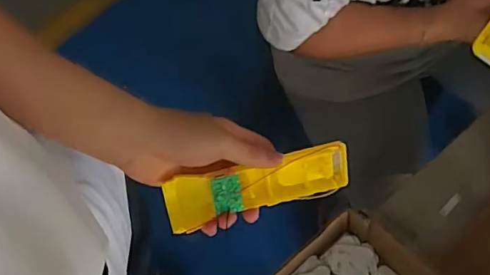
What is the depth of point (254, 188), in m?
0.443
